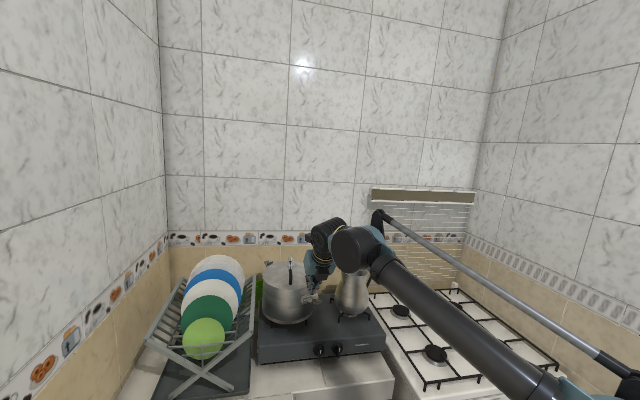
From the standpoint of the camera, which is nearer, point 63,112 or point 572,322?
point 63,112

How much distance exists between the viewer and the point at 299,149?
115.9cm

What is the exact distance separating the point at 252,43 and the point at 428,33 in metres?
0.779

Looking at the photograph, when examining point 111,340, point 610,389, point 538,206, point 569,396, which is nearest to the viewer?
point 569,396

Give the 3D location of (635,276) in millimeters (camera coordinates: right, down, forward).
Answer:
(950, 230, 781)

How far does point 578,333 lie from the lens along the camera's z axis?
36.07 inches

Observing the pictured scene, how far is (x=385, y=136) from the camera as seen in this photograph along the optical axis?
1.230m

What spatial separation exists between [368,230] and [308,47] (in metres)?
0.872

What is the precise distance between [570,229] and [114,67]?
5.094ft

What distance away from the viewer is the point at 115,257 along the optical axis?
717 millimetres

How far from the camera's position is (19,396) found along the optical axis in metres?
0.437

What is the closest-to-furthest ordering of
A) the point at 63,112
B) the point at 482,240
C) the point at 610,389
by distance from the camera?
the point at 63,112
the point at 610,389
the point at 482,240

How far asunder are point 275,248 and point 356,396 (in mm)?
655

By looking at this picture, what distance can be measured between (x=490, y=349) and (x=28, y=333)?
0.758 metres

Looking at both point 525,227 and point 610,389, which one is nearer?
point 610,389

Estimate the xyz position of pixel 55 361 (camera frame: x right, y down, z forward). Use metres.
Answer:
(-0.524, 0.320, 0.514)

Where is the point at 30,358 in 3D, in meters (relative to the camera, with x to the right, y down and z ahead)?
(-0.509, 0.279, 0.456)

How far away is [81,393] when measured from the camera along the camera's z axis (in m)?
0.593

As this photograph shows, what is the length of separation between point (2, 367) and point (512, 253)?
5.109 feet

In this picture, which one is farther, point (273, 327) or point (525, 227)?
point (525, 227)

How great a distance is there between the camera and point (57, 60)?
0.498 metres

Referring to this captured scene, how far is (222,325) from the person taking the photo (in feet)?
2.701

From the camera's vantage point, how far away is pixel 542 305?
3.395 ft
